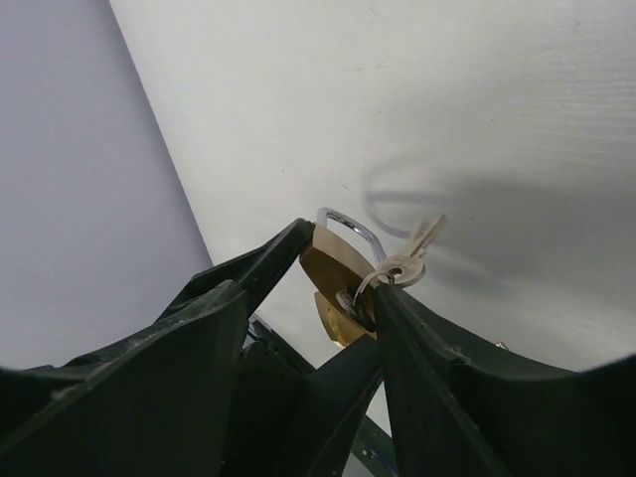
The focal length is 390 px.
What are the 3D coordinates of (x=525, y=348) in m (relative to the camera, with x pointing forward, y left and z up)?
(0.215, -0.116, -0.063)

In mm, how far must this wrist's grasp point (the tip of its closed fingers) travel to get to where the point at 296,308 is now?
362

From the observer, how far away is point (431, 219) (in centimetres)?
22.8

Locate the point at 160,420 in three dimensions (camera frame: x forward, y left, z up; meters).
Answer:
(0.065, 0.026, -0.031)

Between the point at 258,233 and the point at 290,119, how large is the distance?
0.206 metres

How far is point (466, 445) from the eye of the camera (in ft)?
0.215

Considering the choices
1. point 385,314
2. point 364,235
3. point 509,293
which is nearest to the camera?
point 385,314

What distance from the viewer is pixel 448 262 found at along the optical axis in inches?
9.23

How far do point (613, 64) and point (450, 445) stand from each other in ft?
0.440

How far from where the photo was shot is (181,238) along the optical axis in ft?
2.576

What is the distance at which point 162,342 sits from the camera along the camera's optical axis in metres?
0.079

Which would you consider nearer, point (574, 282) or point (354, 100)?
point (574, 282)

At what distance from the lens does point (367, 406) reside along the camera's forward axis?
0.166 metres

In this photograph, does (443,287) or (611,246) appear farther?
(443,287)

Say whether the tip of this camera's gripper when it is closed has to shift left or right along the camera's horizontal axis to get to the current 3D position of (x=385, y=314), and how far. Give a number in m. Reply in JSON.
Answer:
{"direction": "right", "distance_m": 0.025}

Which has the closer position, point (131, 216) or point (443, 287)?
point (443, 287)

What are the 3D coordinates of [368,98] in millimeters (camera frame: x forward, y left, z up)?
(229, -31, 81)

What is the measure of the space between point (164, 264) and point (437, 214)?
0.672m

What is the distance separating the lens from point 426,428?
8.4 cm

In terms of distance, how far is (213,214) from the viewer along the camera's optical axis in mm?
631

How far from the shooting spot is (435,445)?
0.256 feet

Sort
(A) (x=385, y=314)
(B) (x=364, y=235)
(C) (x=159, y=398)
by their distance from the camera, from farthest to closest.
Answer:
(B) (x=364, y=235) → (A) (x=385, y=314) → (C) (x=159, y=398)

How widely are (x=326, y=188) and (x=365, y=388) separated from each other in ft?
0.590

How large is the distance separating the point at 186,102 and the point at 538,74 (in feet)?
1.464

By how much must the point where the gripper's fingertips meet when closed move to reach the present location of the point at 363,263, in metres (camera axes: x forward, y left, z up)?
(0.011, -0.022, 0.007)

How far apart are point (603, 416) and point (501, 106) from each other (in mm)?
155

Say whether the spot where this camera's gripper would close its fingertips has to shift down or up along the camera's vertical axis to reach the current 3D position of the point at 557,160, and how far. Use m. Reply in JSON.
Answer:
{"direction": "up", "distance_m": 0.049}
